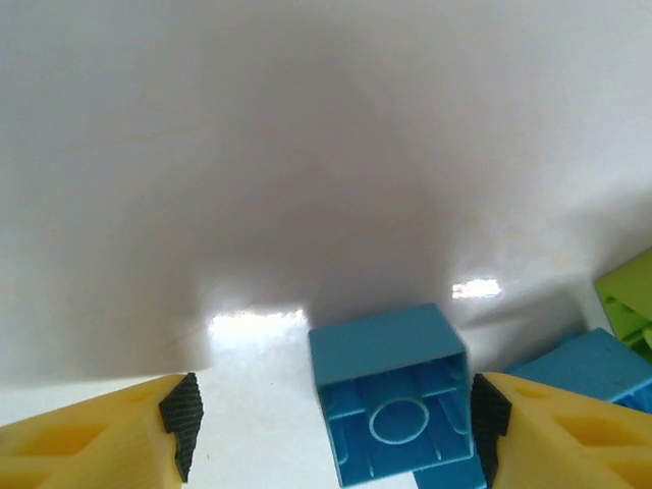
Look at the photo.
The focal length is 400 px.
Ignore everything else; how wide is the blue brick at (390, 372), in centimeters?
3.2

So how far away from us is the blue brick at (390, 372) in this picture, in centimeters?
8.8

What depth would a depth sensor at the camera report for the lime green brick at (626, 287), in centimeters?
10.1

